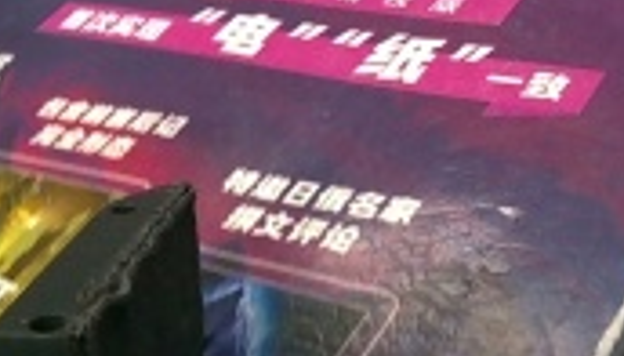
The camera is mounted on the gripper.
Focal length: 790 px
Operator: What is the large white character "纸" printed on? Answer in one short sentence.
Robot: It is printed on a bright pink banner.
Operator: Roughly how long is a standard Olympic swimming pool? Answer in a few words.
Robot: 50 metres long
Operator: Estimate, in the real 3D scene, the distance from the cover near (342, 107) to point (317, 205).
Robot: Around 21 millimeters.
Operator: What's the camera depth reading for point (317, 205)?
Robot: Around 102 millimeters.
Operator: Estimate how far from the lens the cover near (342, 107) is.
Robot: Around 117 millimeters.
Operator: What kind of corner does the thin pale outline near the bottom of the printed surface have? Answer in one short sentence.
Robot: The pale outline has a rounded corner.
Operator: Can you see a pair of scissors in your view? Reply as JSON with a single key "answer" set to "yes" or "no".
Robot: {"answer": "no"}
